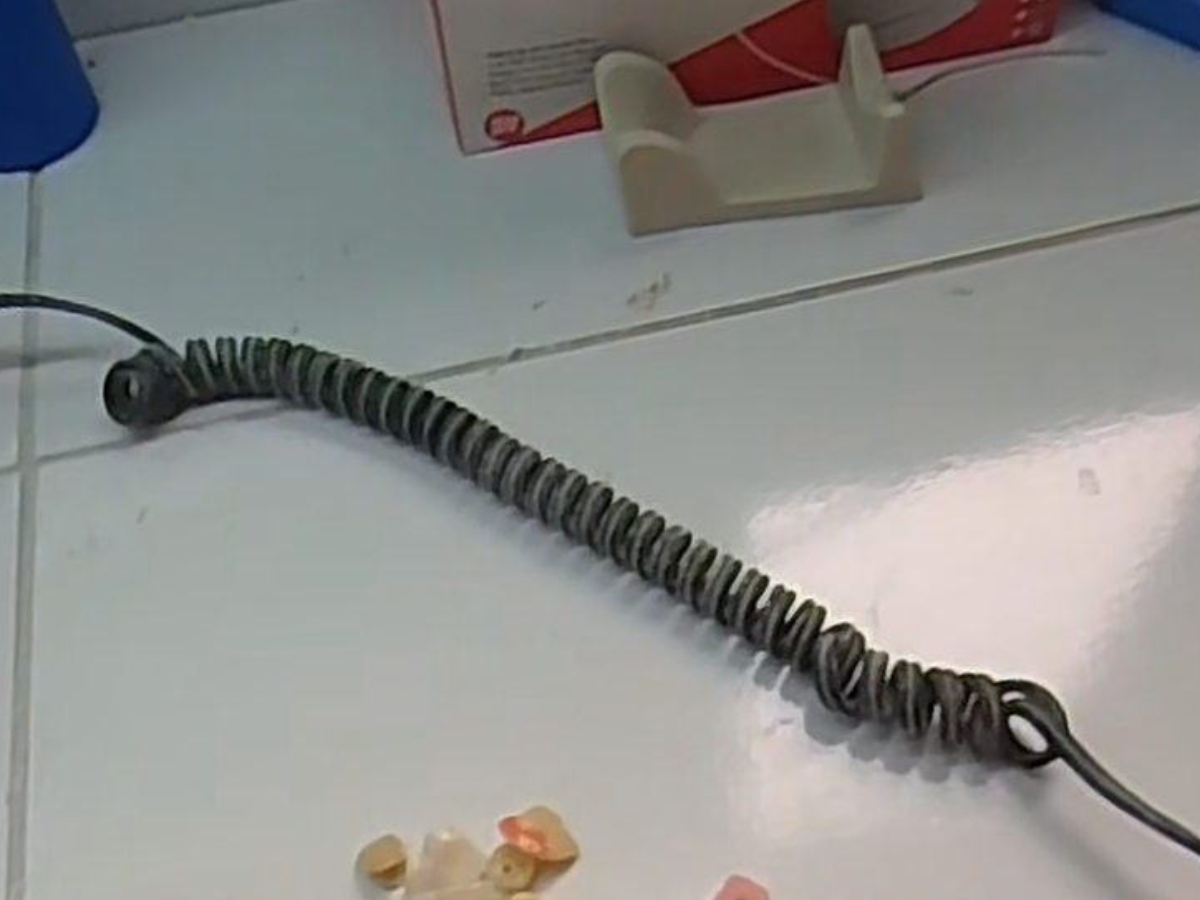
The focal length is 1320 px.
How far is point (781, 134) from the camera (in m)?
0.38
